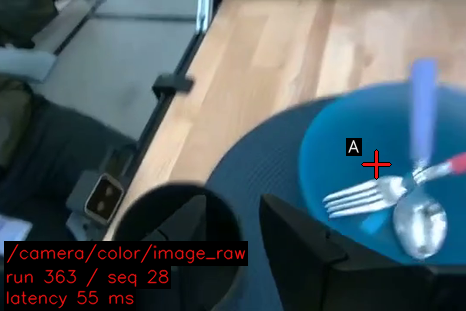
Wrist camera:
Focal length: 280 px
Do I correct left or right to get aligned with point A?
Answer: right
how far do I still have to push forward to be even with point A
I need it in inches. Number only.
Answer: 6.3
